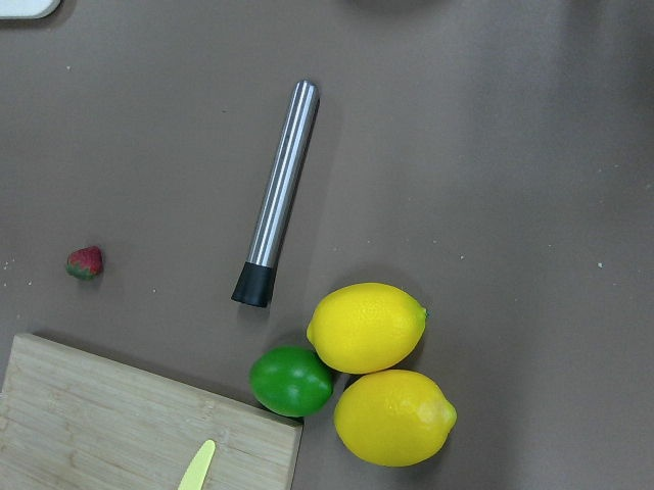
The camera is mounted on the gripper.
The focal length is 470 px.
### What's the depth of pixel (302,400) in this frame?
about 36.2 cm

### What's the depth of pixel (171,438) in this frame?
about 42.4 cm

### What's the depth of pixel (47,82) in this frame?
about 55.2 cm

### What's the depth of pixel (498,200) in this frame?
about 37.6 cm

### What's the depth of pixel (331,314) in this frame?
about 35.0 cm

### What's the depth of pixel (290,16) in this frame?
about 45.8 cm

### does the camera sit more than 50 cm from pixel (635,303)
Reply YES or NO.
NO

